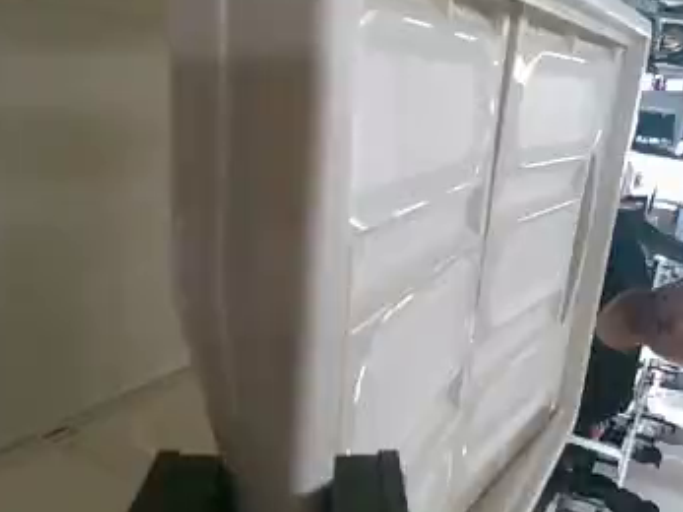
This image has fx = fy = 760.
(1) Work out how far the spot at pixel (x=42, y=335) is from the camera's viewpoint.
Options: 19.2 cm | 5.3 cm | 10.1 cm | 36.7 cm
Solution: 36.7 cm
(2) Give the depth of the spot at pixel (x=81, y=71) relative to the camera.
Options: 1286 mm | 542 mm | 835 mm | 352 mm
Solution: 352 mm
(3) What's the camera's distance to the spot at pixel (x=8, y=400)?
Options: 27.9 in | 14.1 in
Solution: 14.1 in
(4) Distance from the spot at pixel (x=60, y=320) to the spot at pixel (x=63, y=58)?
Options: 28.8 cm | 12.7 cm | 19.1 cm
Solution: 12.7 cm
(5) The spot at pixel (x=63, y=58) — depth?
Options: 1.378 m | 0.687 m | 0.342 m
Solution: 0.342 m
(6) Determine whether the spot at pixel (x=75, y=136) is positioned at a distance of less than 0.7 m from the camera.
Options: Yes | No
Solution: Yes
